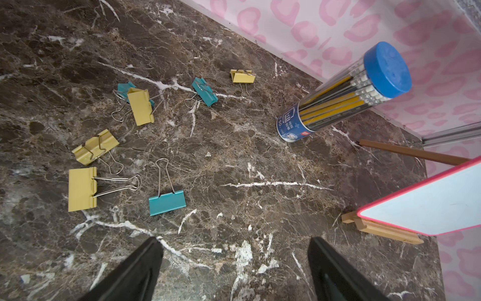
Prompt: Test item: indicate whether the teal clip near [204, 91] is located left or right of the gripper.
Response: The teal clip near [204, 91]? left.

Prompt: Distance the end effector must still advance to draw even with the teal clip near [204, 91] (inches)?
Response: Something like 10.4 in.

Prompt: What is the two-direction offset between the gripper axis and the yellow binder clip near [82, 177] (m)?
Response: You'd move 0.200 m left and 0.042 m down.

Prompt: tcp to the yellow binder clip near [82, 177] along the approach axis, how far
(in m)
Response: Around 0.120 m to go.

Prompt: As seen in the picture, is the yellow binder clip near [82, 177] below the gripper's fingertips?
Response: No.

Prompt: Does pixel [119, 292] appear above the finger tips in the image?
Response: No.

